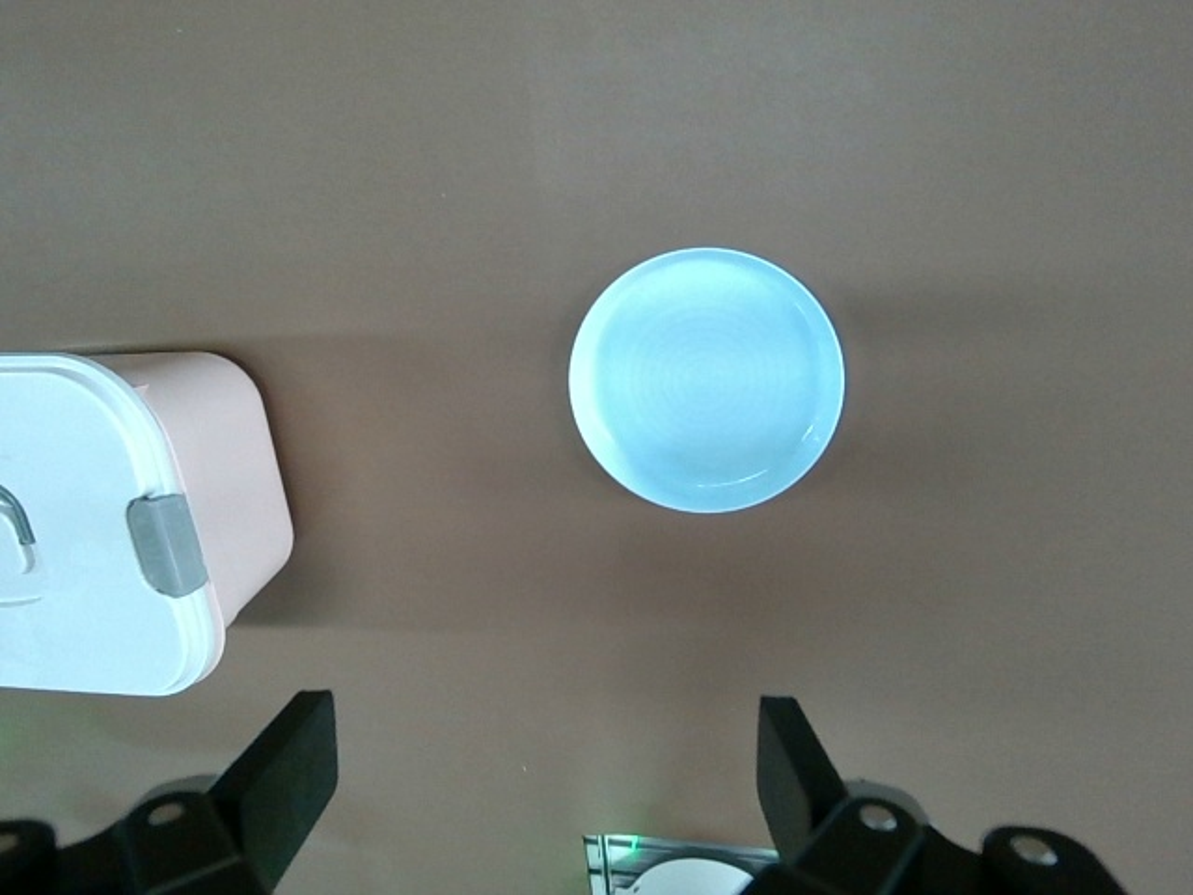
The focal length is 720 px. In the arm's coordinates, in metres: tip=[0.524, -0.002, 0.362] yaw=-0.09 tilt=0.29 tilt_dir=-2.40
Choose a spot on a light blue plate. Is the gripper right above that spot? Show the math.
Light blue plate: at (705, 381)
Where the gripper would land: (680, 371)
Gap right in the image ≈ 0.018 m
Gap up in the image ≈ -0.005 m
Image right, in the arm's axes = (cos(yaw), sin(yaw)) = (cos(-0.09), sin(-0.09)) = (0.996, -0.090)
Image up, in the arm's axes = (-sin(yaw), cos(yaw)) = (0.090, 0.996)
Move = gap right × image right + gap up × image up = 0.018 × (0.996, -0.090) + (-0.005) × (0.090, 0.996) = (0.017, -0.007) m
Target = tip + move = (0.524, -0.002) + (0.017, -0.007) = (0.541, -0.009) m
Length of the move = √(0.017² + (-0.007)²) = 0.018 m
Lined up (within 0.02 m)? 0.018 < 0.02, so yes
